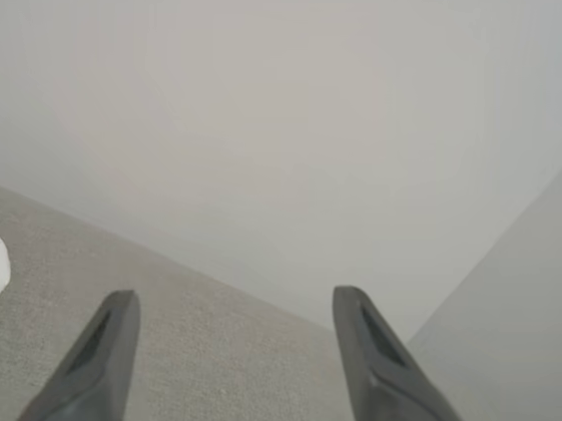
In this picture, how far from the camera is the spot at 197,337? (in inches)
14.4 in.
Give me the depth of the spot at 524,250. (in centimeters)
86.6 cm.
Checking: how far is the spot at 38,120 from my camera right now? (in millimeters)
594 mm.
